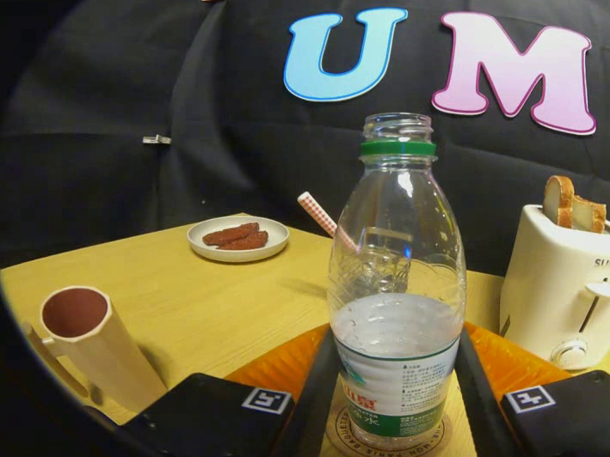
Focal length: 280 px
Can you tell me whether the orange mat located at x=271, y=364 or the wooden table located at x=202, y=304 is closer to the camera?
The orange mat.
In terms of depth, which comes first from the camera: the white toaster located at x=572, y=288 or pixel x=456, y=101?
The white toaster located at x=572, y=288.
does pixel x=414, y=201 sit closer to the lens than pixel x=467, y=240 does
Yes.
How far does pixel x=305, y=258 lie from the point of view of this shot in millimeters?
Approximately 491 mm.
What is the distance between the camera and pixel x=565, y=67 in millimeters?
Approximately 275 mm.
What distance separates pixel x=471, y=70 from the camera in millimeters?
Approximately 395 mm.
